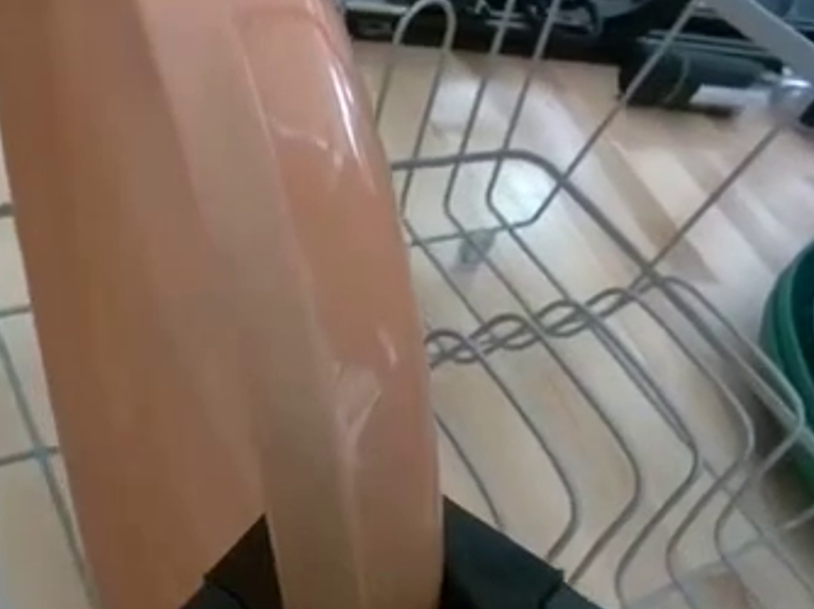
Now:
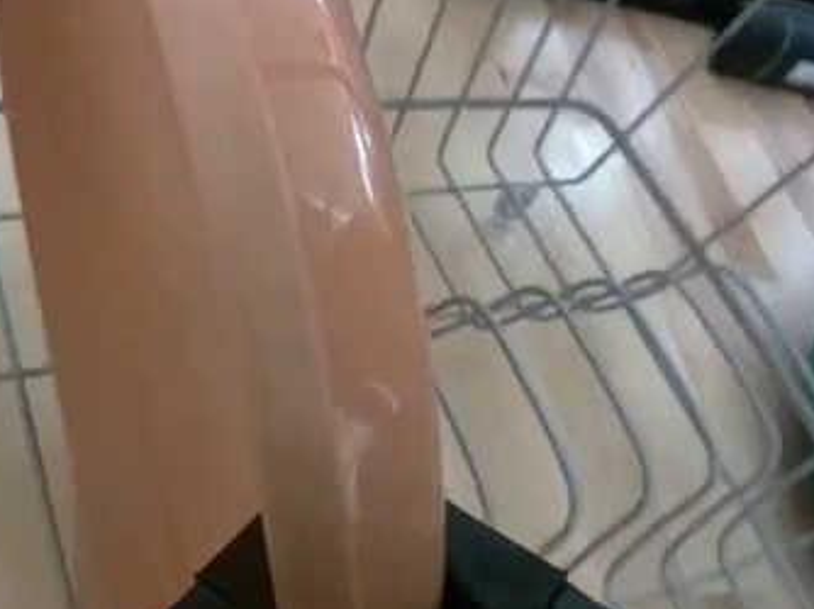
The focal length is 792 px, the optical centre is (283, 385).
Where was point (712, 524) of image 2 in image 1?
[705, 515]
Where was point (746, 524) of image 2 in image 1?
[736, 511]
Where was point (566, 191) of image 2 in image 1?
[521, 232]
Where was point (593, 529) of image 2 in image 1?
[595, 531]
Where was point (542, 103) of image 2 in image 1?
[486, 156]
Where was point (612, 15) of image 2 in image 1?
[537, 72]
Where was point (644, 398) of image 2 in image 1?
[623, 406]
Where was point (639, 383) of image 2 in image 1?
[616, 393]
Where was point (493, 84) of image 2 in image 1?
[435, 141]
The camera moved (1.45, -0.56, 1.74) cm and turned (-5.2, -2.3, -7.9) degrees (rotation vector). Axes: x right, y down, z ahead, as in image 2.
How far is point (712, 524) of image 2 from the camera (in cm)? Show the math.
Same point in image 1: (705, 515)
Lens distortion: small
With the camera's turn undone = (705, 515) rotated by (5.2, 2.3, 7.9) degrees = (723, 503)
Shift in y = 503 − 524 = -21 px
Pixels from centre = 503 − 385 = 118 px
Depth = (focal length × move down − pixels from centre × move ahead) ÷ shift = (792 × (-0.56) − 118 × 1.74) ÷ (-21) = (-443.52 − 205.32) ÷ (-21) = -648.84 ÷ (-21) = 30.9 cm
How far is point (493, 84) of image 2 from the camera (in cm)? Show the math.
Same point in image 1: (435, 141)
Lens distortion: small
With the camera's turn undone = (435, 141) rotated by (5.2, 2.3, 7.9) degrees = (512, 84)
Shift in x = 512 − 493 = 19 px
Pixels from centre = 512 − 283 = 229 px
Depth = (focal length × move right − pixels from centre × move ahead) ÷ shift = (792 × 1.45 − 229 × 1.74) ÷ 19 = (1148.4 − 398.46) ÷ 19 = 749.94 ÷ 19 = 39.5 cm
